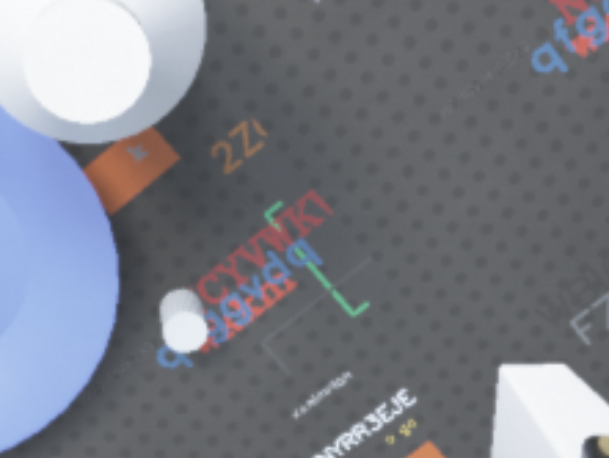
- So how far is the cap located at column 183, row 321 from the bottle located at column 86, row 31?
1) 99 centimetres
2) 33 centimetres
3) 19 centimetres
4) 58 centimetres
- 3
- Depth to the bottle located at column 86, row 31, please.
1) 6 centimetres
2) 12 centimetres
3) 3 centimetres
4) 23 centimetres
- 4
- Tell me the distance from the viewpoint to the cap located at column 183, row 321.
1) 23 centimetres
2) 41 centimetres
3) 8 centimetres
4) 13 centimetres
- 2
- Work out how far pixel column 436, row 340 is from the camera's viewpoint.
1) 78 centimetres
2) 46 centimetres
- 2
